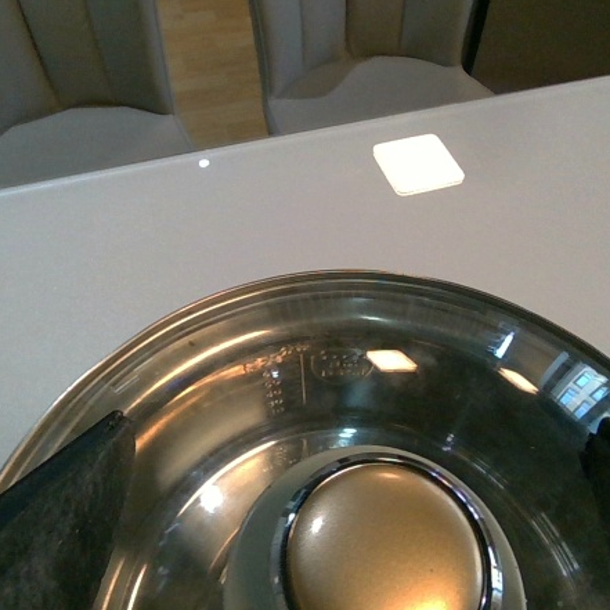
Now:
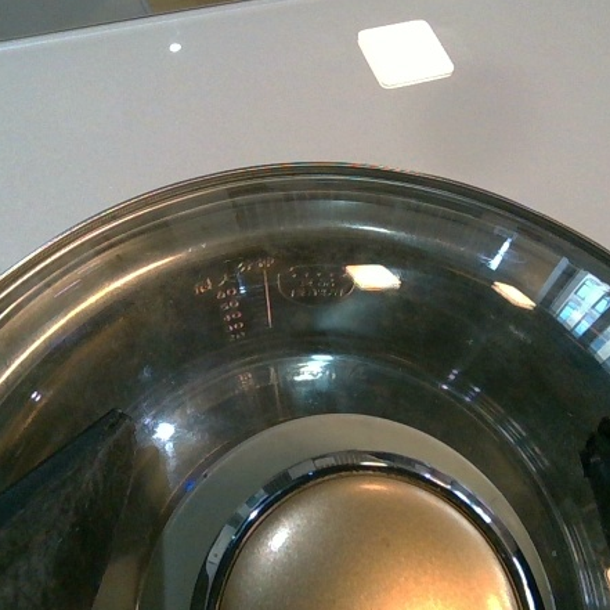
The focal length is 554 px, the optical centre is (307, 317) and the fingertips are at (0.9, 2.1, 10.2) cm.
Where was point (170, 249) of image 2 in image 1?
[230, 336]
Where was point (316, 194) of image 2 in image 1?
[344, 293]
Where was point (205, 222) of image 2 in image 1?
[256, 315]
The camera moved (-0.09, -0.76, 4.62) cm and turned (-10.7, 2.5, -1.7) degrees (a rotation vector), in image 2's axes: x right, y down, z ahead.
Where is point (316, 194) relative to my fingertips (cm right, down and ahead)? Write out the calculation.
Same point in image 1: (344, 293)
Lens distortion: small
Corrected for the turn = (344, 293) rotated by (10.7, -2.5, 1.7) degrees = (323, 188)
Parallax in x = 323 − 316 = 7 px, too small to triangulate
Depth ≈ 18.0 cm
Right of the camera = (x − centre x) × depth / focal length = (316 − 307) × 18.0 / 554 = 0.3 cm
Down from the camera = (y − centre y) × depth / focal length = (194 − 317) × 18.0 / 554 = -4.0 cm
Offset = (right, down, depth) − fingertips = (0.3, -4.0, 18.0) − (0.9, 2.1, 10.2) = (-0.6, -6.1, 7.8) cm
Between the fingers? no
